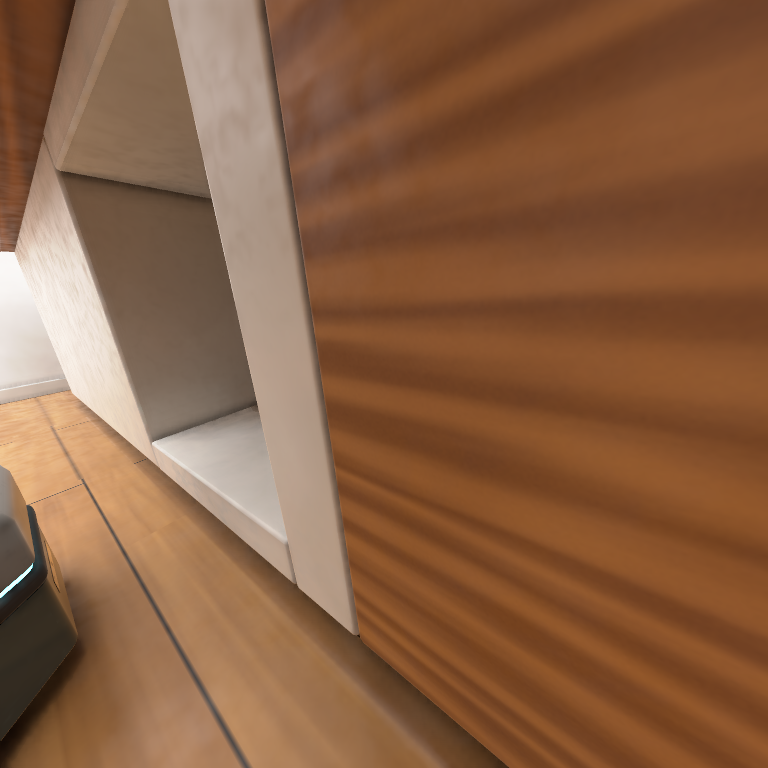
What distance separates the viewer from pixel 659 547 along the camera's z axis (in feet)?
0.484

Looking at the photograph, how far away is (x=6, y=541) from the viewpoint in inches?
13.72

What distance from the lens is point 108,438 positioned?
1198 mm

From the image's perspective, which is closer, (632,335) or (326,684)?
(632,335)

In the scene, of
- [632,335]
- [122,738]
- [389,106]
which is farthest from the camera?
[122,738]

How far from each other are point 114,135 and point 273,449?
647 mm

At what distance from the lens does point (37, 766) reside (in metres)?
0.326

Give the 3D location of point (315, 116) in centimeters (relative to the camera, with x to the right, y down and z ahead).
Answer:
(-4.7, -18.2, 19.9)

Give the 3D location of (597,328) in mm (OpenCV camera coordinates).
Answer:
(101, -26, 138)

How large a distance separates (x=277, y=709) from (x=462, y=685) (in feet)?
0.804

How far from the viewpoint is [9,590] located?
0.350m

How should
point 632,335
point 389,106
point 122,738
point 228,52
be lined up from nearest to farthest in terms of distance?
point 632,335 < point 389,106 < point 228,52 < point 122,738

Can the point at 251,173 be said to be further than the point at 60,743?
No

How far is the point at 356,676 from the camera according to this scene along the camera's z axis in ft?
1.246

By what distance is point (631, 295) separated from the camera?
12.8 centimetres

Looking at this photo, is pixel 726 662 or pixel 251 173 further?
pixel 251 173

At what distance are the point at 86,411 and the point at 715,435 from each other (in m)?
2.271

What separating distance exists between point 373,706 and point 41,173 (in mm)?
1265

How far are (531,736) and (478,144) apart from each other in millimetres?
424

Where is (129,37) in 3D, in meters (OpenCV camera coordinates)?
(-0.298, -0.405, 0.342)

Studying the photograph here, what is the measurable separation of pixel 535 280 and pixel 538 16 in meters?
0.104

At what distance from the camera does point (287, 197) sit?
238mm

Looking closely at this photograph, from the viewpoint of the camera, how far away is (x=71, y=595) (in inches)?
20.70
